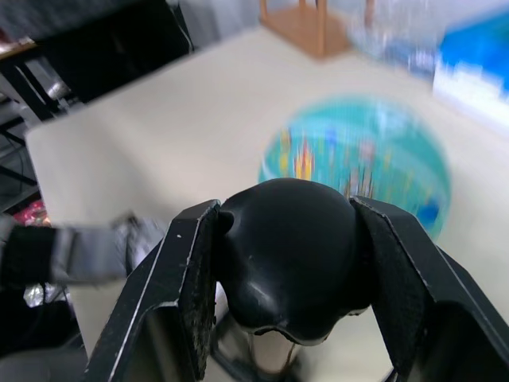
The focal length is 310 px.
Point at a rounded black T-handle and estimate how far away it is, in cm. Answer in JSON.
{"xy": [290, 264], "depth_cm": 7.4}
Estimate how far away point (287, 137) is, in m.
0.282
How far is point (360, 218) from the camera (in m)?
0.087
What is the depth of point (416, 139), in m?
0.253
